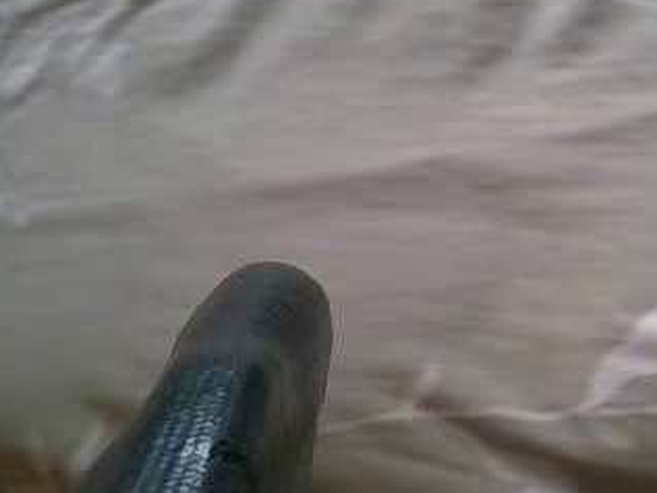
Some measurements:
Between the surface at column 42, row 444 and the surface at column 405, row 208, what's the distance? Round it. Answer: Approx. 0.17 m
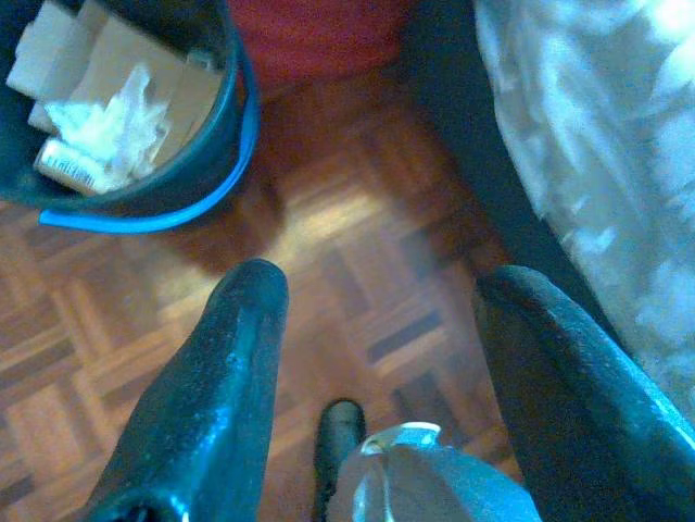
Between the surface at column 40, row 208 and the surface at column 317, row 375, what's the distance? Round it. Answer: Approx. 0.42 m
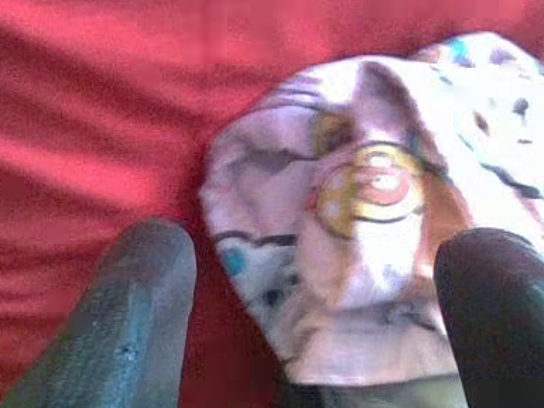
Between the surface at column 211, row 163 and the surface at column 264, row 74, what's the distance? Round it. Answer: Approx. 0.09 m
